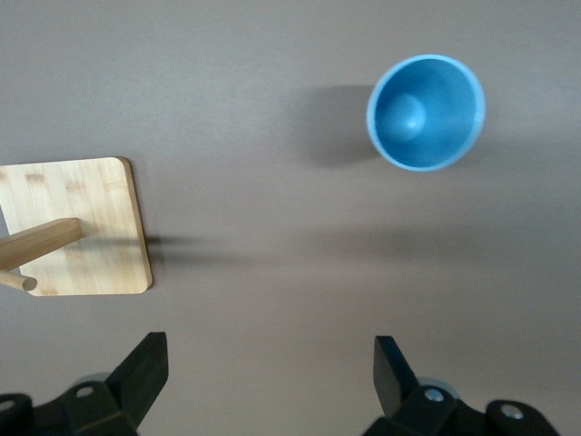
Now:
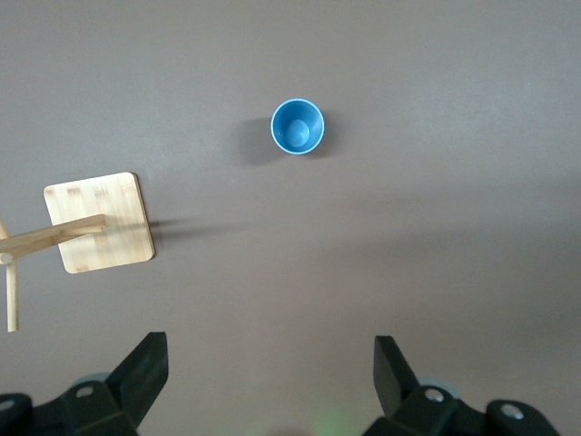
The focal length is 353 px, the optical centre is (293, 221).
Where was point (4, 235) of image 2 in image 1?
out of view
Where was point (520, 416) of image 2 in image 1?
on the gripper
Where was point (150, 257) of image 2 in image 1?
[144, 288]
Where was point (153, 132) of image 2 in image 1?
[159, 94]
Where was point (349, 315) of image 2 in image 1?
hidden
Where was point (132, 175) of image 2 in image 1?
[121, 163]
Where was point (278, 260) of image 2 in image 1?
[337, 318]
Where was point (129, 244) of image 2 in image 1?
[114, 266]
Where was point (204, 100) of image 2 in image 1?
[247, 45]
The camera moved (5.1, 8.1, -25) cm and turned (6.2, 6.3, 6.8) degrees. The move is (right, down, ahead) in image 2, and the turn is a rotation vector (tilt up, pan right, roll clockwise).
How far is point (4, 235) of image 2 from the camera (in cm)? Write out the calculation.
In image 1: out of view, so can't triangulate
Estimated depth ≈ 39.9 cm
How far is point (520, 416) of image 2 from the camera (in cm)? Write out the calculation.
In image 1: it moves with the camera, so can't triangulate
Estimated depth ≈ 9.2 cm
